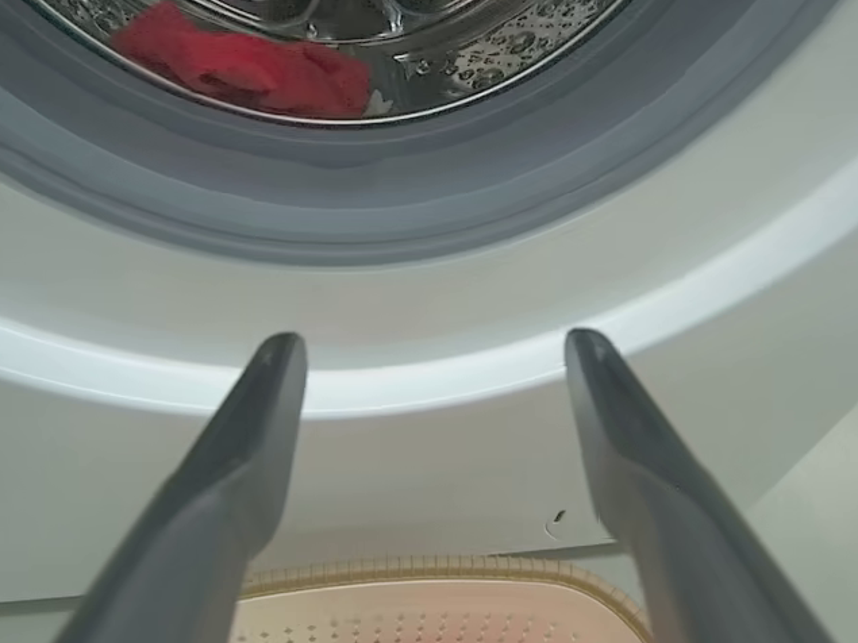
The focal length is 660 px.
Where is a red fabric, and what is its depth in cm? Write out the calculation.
Position in the image: (279, 76)
Endpoints: (120, 29), (367, 99)
Apparent span = sqrt((367 - 120)^2 + (99 - 29)^2) = 257 px
True span: about 10.6 cm
Distance from the camera = focal length * true span / apparent span = 660 * 10.6 / 257 = 27.2 cm
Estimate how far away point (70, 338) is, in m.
0.251
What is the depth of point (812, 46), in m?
0.209
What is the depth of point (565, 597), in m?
0.311
